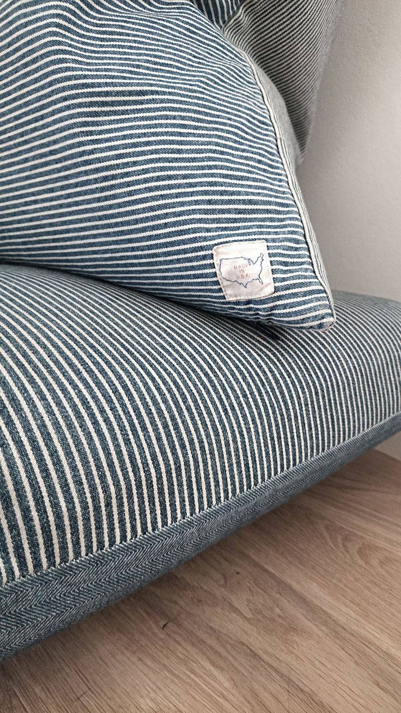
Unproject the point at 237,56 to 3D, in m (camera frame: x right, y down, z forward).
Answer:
(0.04, -0.29, 0.52)

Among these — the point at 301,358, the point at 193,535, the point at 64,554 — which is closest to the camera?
the point at 64,554

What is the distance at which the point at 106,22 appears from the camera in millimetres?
466

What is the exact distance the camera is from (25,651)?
1.36 ft

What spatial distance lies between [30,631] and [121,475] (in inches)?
4.4

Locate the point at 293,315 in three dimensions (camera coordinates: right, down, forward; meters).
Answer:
(0.07, -0.03, 0.43)

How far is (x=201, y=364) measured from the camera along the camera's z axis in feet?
1.35

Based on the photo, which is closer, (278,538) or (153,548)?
(153,548)

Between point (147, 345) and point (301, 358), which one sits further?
point (301, 358)

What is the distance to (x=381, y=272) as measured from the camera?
896 millimetres

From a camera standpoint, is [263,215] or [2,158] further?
[2,158]

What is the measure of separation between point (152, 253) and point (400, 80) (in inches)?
23.9

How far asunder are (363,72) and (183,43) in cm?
51

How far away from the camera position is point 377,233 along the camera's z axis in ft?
2.92

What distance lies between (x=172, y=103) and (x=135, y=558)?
35 centimetres

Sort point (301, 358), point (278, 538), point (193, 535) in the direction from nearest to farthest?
point (193, 535) < point (301, 358) < point (278, 538)

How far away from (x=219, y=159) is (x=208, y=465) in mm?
241

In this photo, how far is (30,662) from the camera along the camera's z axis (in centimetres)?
41

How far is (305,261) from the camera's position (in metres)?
0.43

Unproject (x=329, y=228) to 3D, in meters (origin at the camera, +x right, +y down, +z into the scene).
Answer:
(0.23, -0.23, 0.97)

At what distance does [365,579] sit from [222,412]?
0.80 feet

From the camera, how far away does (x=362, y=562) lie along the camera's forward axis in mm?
531

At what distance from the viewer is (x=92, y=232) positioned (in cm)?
47
